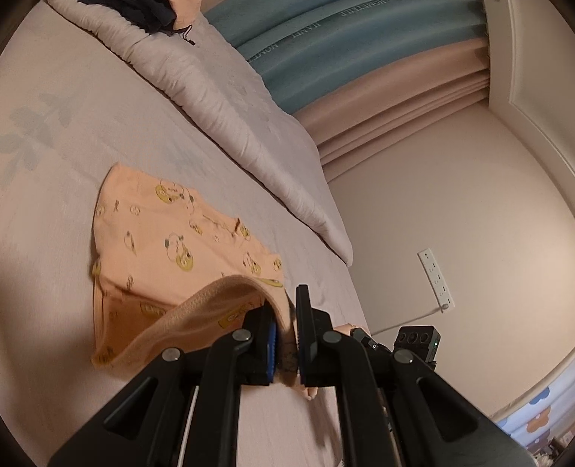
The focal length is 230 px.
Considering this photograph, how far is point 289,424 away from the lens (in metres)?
0.270

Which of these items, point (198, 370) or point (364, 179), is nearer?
point (198, 370)

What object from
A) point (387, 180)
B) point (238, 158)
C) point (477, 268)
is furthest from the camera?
point (387, 180)

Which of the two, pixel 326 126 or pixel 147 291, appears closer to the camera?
pixel 147 291

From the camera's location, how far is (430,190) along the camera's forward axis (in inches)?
55.17

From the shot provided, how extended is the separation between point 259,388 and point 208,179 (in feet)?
1.217

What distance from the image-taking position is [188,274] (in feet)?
0.862

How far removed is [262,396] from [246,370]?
0.901 ft

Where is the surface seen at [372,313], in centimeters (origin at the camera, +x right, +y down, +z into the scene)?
(54.6, 51.9, 135.6)

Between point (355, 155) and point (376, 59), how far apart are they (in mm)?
776

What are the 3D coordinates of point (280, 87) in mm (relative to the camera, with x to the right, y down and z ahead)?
(-45, -827, 1114)

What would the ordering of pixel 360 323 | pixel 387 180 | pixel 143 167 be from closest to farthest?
pixel 143 167
pixel 360 323
pixel 387 180

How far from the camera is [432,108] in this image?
1.372 metres

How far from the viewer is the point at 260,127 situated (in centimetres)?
69.7

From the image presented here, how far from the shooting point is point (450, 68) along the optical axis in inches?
43.77

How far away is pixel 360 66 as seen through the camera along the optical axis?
3.659ft

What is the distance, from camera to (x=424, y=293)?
1.239 metres

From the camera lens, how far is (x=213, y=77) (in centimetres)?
49.3

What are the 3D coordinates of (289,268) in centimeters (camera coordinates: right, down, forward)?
(0.5, 8.6, 56.1)

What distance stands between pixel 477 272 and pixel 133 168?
1700 mm

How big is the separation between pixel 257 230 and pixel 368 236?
1.204 meters

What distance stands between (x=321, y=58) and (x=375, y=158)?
911 millimetres

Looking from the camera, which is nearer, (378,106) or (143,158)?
(143,158)
